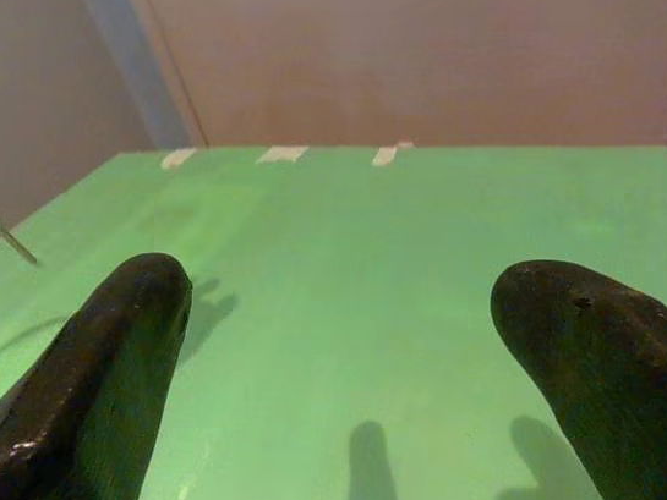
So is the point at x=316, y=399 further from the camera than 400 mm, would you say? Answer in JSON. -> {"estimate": false}
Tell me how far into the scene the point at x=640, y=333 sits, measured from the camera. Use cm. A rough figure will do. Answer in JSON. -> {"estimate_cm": 7}
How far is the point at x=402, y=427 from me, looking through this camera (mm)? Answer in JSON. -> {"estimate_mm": 224}
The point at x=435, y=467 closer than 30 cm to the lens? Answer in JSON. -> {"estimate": true}
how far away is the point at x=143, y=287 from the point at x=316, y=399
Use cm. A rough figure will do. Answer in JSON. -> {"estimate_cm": 17}
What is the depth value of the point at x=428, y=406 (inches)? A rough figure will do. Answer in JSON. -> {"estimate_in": 9}
